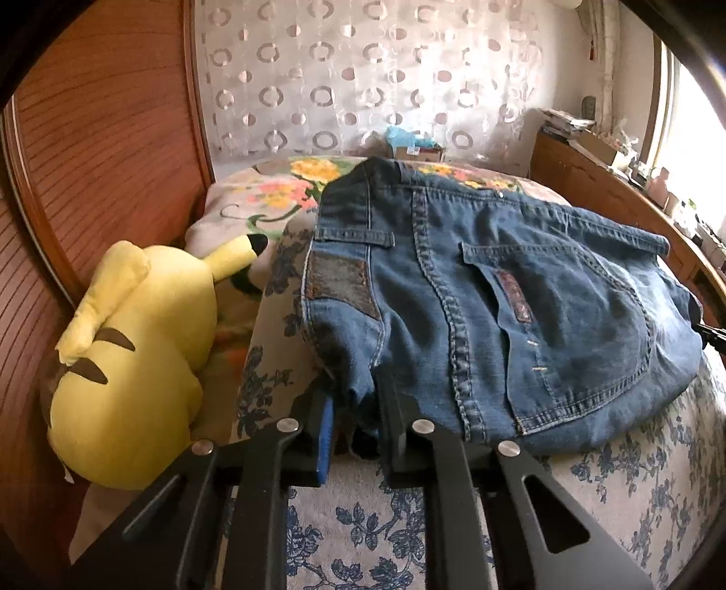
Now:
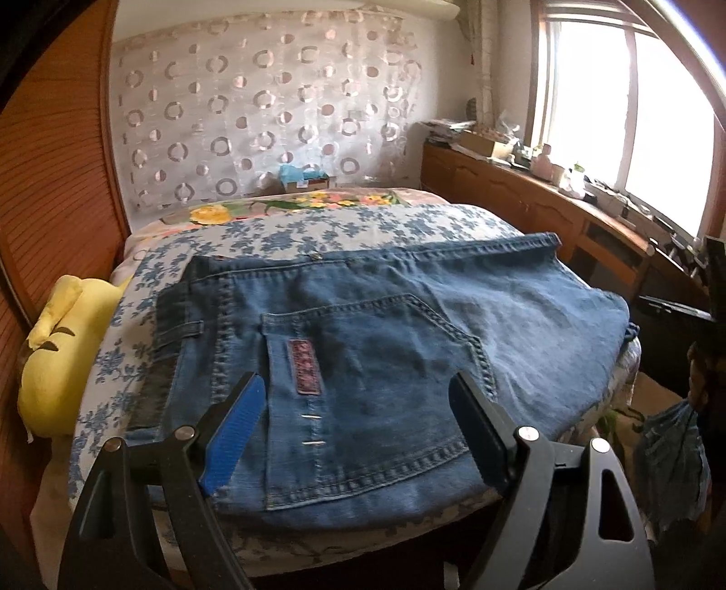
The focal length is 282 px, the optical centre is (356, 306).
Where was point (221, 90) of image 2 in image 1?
[326, 36]
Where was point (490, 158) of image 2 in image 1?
[611, 167]
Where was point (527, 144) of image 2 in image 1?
[644, 161]
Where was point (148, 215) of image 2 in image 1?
[232, 161]
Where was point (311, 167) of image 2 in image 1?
[421, 133]
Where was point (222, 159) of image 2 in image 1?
[322, 110]
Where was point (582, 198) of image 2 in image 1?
[692, 238]
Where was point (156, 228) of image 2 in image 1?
[247, 177]
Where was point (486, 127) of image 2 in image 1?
[604, 131]
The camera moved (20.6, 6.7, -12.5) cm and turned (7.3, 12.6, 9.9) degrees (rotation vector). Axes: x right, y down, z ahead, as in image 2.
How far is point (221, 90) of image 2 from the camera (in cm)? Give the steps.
Match in image 1: (326, 36)
Lens distortion: too large to triangulate
Estimated depth ≈ 124.8 cm
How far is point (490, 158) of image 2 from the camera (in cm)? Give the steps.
Match in image 1: (611, 167)
Lens distortion: too large to triangulate
Estimated depth ≈ 143.8 cm
